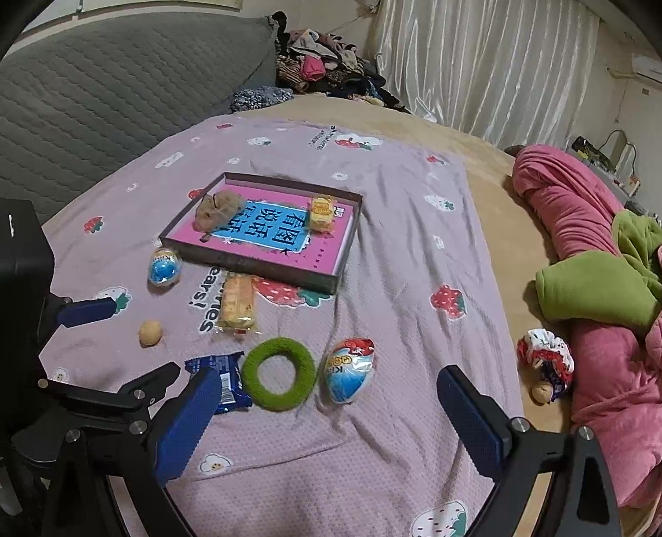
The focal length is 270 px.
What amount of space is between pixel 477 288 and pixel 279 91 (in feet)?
4.87

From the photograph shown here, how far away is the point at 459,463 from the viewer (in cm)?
20.4

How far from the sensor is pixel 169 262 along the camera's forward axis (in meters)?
0.33

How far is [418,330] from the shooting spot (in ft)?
1.08

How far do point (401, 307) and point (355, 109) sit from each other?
1.26 meters

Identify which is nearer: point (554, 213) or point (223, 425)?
point (223, 425)

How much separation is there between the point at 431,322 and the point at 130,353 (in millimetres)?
397

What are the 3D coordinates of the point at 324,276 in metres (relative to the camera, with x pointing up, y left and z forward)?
(-0.010, 0.009, 0.358)

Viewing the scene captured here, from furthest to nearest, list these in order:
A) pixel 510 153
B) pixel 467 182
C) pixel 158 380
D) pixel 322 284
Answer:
1. pixel 510 153
2. pixel 467 182
3. pixel 322 284
4. pixel 158 380

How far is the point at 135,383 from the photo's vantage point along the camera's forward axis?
0.397 ft

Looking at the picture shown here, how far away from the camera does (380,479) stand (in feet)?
0.65

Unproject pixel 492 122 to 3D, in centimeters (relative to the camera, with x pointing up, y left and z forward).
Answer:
(147.2, -155.6, 201.3)

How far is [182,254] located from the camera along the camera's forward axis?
15.40 inches

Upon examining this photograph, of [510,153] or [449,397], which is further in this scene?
[510,153]

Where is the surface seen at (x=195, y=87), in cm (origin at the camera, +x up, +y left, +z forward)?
(80.4, 58.1, 87.0)

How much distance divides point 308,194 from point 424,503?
53.9 centimetres

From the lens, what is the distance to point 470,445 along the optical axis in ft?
0.23

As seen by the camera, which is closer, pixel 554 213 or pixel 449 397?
pixel 449 397

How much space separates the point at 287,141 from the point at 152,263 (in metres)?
0.57

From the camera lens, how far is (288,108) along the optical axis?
45.48 inches

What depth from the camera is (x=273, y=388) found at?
10.19 inches

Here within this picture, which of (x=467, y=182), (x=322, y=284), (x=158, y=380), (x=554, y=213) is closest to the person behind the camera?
(x=158, y=380)

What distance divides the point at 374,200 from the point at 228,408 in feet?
1.52
